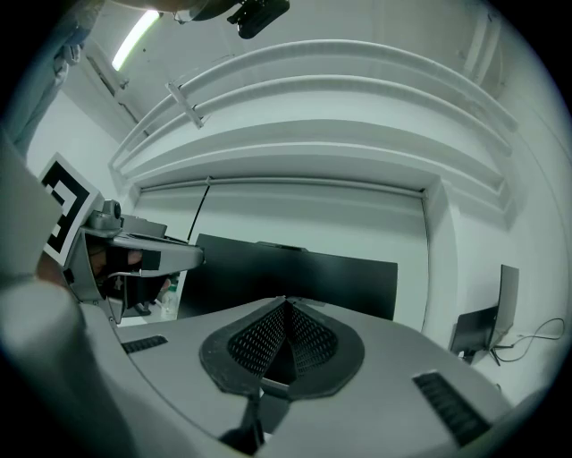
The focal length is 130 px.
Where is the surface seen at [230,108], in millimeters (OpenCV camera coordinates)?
(-512, -1102, 932)

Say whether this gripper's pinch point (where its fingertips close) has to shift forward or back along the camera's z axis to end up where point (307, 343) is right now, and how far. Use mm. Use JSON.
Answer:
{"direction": "back", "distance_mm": 29}

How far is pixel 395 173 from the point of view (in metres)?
0.67

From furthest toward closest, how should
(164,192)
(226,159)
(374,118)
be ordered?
(164,192)
(226,159)
(374,118)

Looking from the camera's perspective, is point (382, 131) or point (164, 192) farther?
point (164, 192)

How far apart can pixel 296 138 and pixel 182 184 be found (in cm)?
121.6

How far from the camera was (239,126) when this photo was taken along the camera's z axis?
0.82m

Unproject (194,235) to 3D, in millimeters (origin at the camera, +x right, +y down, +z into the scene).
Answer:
(-731, 49, 953)

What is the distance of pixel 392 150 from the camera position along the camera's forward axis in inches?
25.98

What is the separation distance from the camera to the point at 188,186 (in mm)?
1181

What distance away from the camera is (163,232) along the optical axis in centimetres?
37.4

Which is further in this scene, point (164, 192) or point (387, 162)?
point (164, 192)

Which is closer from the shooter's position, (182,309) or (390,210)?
(182,309)

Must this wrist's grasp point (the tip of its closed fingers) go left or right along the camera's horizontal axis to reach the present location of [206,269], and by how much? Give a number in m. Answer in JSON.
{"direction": "left", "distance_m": 0.202}

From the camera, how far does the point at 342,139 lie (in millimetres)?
743

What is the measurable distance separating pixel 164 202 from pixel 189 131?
830mm

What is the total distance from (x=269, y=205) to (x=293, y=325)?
85.4 centimetres

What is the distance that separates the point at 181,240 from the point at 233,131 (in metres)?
0.97

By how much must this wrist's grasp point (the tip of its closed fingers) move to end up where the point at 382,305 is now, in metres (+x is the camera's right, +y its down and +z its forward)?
(0.197, 0.098, 0.108)

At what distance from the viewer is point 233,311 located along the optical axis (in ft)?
0.26

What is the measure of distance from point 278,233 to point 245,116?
3.140 feet

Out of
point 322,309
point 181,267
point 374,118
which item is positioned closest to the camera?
point 322,309

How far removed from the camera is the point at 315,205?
0.84m

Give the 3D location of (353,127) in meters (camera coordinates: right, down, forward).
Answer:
(0.412, -0.628, 0.664)

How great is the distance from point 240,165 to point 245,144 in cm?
18.9

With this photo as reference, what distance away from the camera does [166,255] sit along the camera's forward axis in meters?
0.10

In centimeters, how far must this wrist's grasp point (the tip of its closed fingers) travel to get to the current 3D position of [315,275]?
17.7
